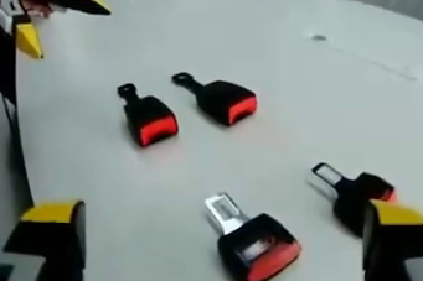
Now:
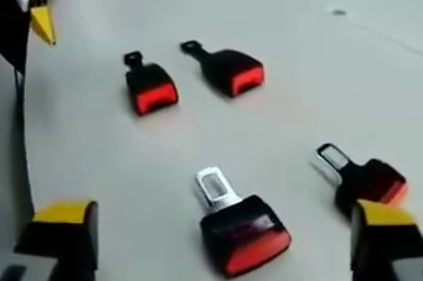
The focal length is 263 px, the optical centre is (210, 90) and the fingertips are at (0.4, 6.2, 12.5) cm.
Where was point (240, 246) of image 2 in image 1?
[257, 258]
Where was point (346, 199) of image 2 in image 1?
[344, 211]
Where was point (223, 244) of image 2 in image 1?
[242, 258]
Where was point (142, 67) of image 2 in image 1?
[138, 99]
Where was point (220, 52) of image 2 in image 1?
[212, 83]
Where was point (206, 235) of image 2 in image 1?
[223, 253]
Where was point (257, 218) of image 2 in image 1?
[269, 233]
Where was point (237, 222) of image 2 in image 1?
[251, 238]
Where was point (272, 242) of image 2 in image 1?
[285, 252]
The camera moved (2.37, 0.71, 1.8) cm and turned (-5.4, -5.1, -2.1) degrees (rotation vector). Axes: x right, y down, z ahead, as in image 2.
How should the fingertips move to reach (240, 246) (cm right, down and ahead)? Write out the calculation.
In image 1: (257, 258)
Lens distortion: too large to triangulate
Depth ≈ 13.8 cm
Right of the camera ≈ 1.8 cm
Down from the camera ≈ 9.4 cm
From the fingertips = (right, down, depth) - fingertips = (1.8, 9.4, 13.8) - (0.4, 6.2, 12.5) = (1.4, 3.2, 1.3) cm
Between the fingers? no
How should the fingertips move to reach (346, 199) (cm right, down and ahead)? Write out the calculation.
In image 1: (344, 211)
Lens distortion: too large to triangulate
Depth ≈ 17.0 cm
Right of the camera ≈ 10.4 cm
Down from the camera ≈ 8.4 cm
From the fingertips = (right, down, depth) - fingertips = (10.4, 8.4, 17.0) - (0.4, 6.2, 12.5) = (10.0, 2.2, 4.5) cm
Between the fingers? no
